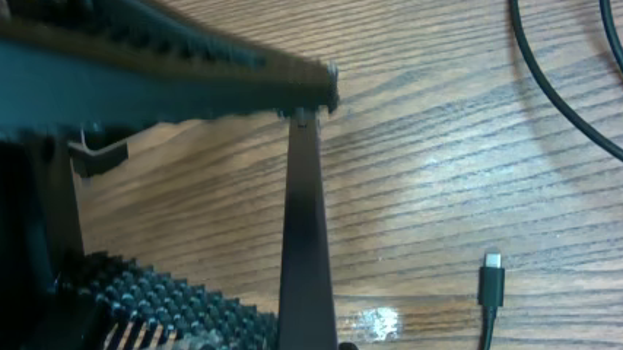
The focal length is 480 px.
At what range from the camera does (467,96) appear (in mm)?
265

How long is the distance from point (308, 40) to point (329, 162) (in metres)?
0.08

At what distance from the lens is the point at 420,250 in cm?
25.8

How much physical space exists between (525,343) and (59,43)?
0.797 ft

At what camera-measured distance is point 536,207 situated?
0.24 metres

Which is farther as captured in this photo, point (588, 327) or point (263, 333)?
point (588, 327)

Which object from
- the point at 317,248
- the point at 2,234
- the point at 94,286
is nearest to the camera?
the point at 317,248

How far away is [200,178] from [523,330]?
0.21 meters

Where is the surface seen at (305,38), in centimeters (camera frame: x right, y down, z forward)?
(-0.3, -8.5, 30.0)

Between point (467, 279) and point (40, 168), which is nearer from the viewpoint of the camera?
point (40, 168)

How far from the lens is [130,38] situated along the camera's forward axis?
0.11 metres

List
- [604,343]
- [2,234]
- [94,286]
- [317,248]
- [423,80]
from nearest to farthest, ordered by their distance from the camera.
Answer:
[317,248]
[2,234]
[94,286]
[604,343]
[423,80]

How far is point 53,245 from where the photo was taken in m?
0.14

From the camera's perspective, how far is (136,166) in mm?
319

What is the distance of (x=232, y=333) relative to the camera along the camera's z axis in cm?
13.7

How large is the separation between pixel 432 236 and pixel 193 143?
0.530ft

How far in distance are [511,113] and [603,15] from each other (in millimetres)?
63

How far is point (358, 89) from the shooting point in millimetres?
284

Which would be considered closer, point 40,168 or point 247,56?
point 247,56

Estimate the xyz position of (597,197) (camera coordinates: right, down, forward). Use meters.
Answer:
(0.147, 0.012, 0.237)

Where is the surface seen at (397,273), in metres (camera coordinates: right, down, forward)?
(0.048, 0.054, 0.259)

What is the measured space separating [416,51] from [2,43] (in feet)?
0.78

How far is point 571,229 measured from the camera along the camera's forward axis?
238 mm
